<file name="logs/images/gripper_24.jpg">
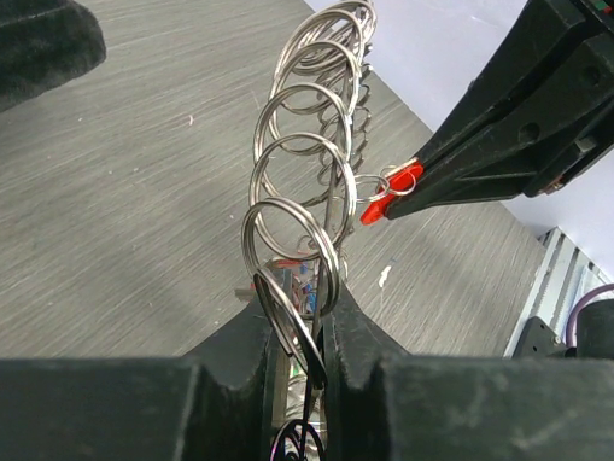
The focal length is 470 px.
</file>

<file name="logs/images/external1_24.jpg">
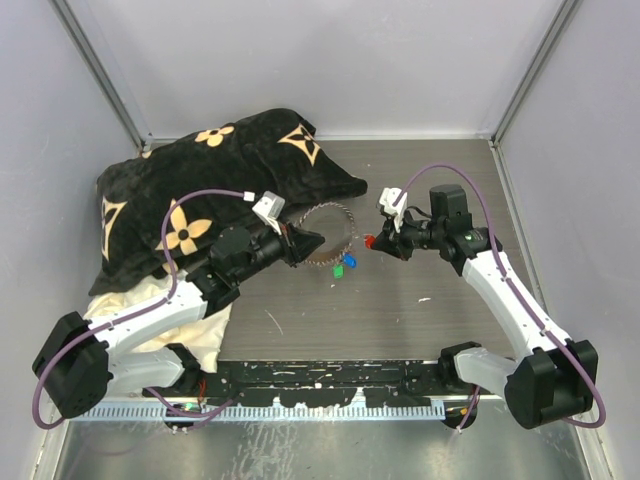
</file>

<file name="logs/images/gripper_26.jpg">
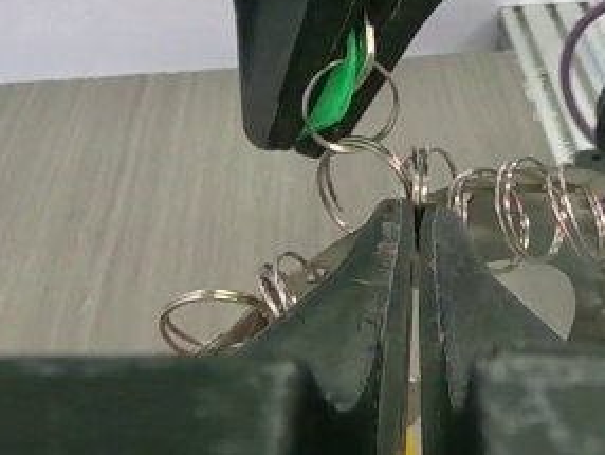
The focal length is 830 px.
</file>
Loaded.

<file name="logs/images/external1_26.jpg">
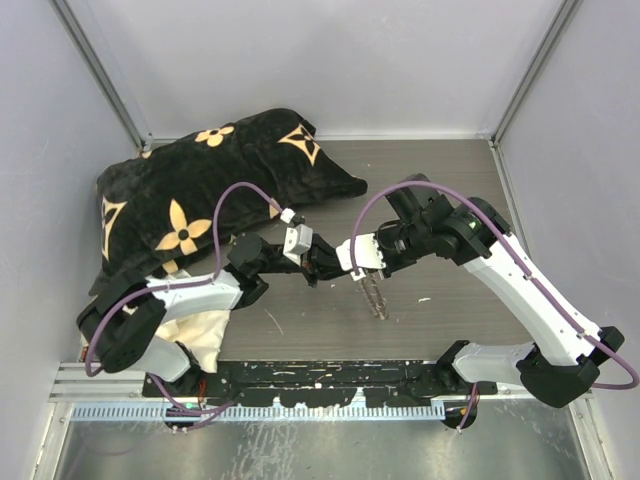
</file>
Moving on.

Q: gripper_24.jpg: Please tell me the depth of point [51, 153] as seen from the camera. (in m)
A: 0.374 m.
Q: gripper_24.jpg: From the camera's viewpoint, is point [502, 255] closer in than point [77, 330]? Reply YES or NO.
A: NO.
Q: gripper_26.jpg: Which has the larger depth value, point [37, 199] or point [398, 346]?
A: Point [37, 199].
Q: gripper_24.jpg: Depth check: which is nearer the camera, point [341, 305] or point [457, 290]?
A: Point [341, 305].
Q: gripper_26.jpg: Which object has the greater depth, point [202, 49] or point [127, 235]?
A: Point [202, 49].
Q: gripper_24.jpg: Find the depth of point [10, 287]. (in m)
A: 0.310 m.
